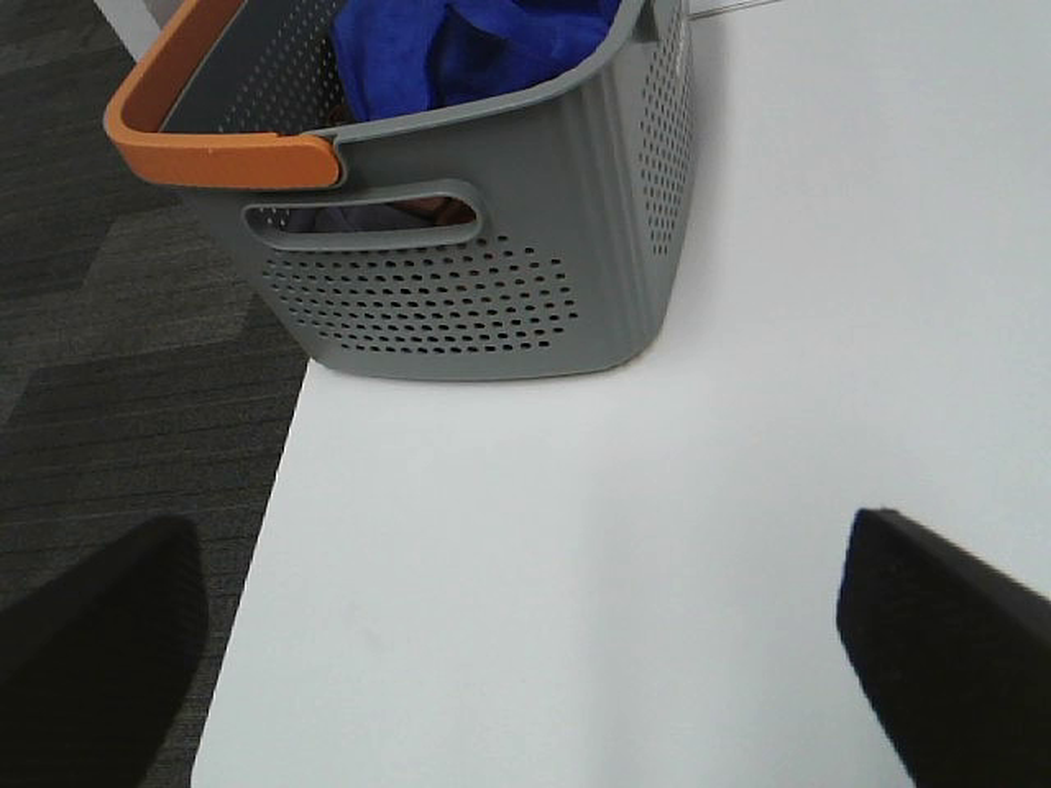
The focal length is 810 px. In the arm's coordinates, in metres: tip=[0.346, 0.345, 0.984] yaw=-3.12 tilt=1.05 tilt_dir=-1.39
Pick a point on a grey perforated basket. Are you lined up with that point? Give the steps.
Grey perforated basket: pixel (491, 279)
Spot straight below the gripper: below the picture
Error right in the picture ≈ -0.058 m
Error up in the picture ≈ 0.232 m
Picture right, in the arm's axes = (cos(yaw), sin(yaw)) = (cos(-3.12), sin(-3.12)) = (-1.000, -0.022)
Picture up, in the arm's axes = (-sin(yaw), cos(yaw)) = (0.022, -1.000)
Move = error right × picture right + error up × picture up = -0.058 × (-1.000, -0.022) + 0.232 × (0.022, -1.000) = (0.063, -0.231) m
Target = tip + move = (0.346, 0.345) + (0.063, -0.231) = (0.409, 0.114) m
Length of the move = √(0.063² + (-0.231)²) = 0.239 m
Lined up (within 0.02 m)? 0.239 ≥ 0.02, so no
